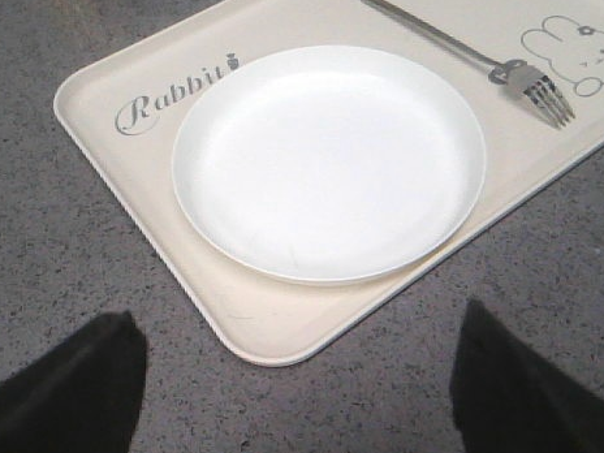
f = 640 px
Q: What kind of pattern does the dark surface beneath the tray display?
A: A speckled pattern
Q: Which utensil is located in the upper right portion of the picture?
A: A metal fork
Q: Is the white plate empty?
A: Yes, it is empty.
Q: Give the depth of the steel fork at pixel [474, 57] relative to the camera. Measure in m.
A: Roughly 0.441 m.
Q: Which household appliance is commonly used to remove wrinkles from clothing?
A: An iron
